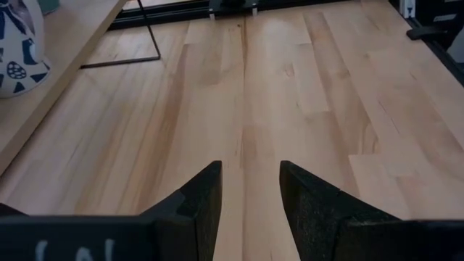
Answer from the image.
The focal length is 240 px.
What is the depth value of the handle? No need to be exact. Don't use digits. Twenty-four centimetres.
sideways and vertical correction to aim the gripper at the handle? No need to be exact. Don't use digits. Twenty-one centimetres left; five centimetres up.
